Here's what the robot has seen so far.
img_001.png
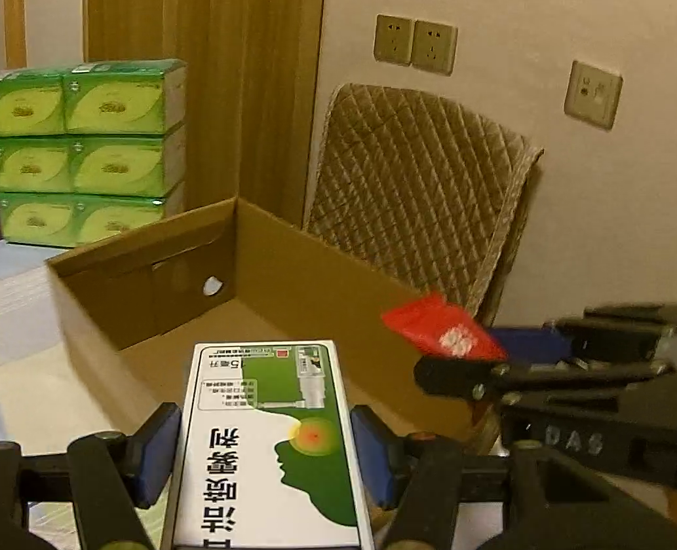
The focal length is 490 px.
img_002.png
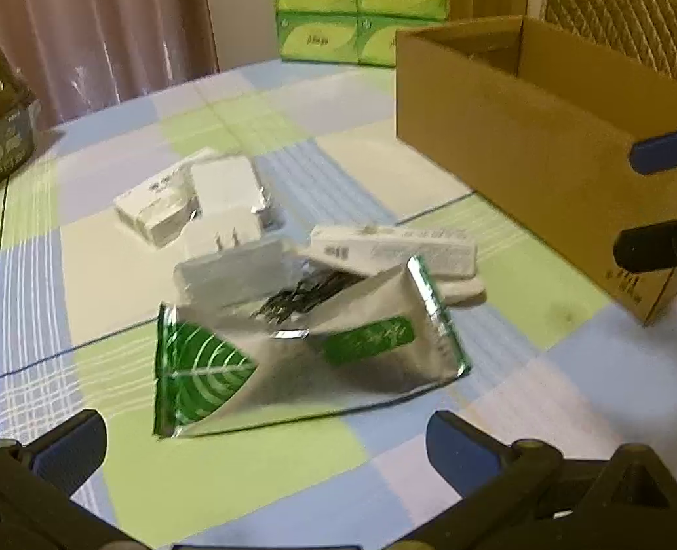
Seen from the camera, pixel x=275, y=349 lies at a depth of 26.7cm.
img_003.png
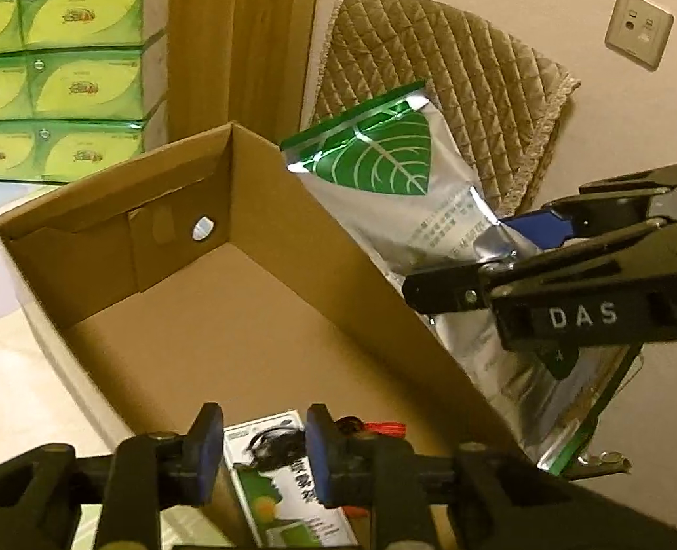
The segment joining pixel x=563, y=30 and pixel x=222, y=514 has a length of 71.0cm.
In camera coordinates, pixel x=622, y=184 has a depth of 19.9cm.
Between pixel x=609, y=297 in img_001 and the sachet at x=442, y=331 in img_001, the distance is 65.4cm.
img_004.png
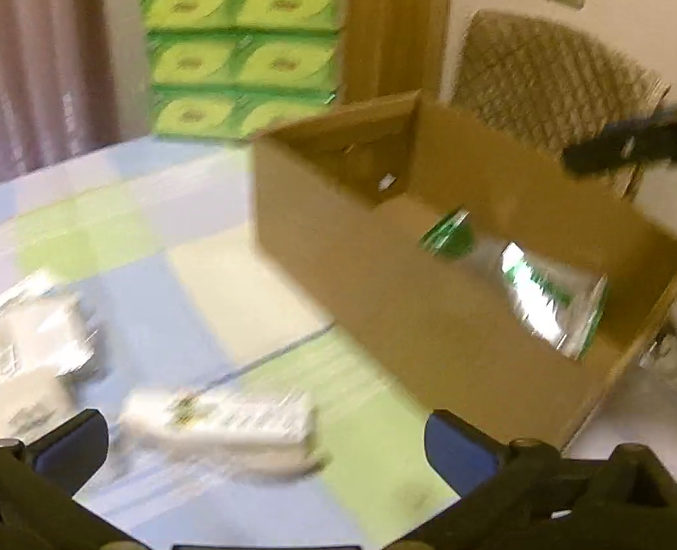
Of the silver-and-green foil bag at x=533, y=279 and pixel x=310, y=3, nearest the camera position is the silver-and-green foil bag at x=533, y=279.
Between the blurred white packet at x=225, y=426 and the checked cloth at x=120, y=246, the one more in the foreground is the blurred white packet.
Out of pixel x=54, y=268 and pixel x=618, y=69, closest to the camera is pixel x=54, y=268.
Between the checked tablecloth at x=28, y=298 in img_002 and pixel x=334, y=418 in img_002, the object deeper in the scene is the checked tablecloth at x=28, y=298 in img_002.
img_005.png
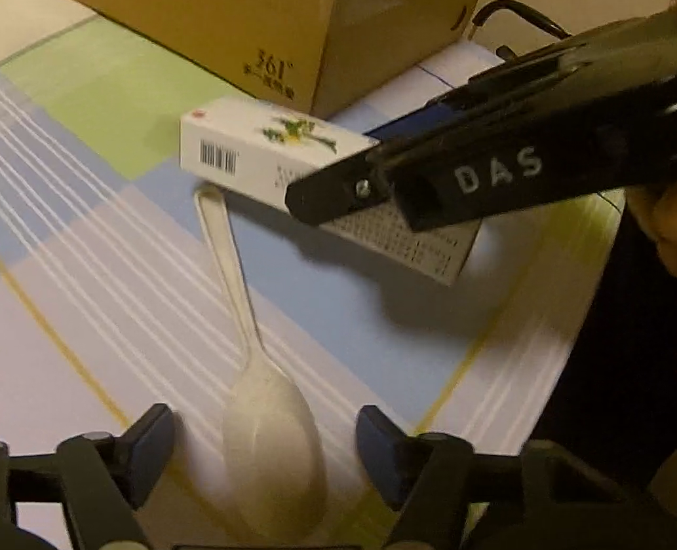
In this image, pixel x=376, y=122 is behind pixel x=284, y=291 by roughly 7.9cm.
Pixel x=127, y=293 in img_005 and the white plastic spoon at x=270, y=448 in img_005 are 9.1cm apart.
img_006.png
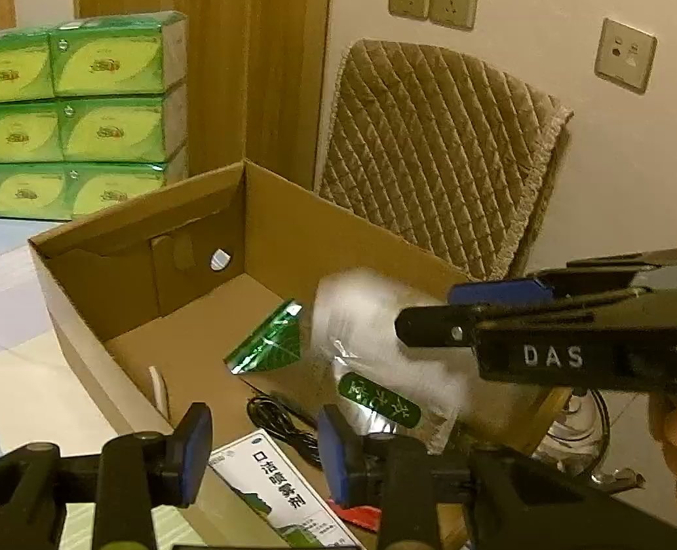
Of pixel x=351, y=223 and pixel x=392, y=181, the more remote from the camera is pixel x=392, y=181.
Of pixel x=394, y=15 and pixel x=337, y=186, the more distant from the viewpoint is pixel x=337, y=186.
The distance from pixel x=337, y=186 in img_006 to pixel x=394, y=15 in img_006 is 34.6cm.
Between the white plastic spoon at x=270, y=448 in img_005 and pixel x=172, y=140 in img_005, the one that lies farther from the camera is pixel x=172, y=140 in img_005.
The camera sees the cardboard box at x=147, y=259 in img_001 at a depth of 43.4cm.
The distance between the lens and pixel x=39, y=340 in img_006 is 38.9cm.
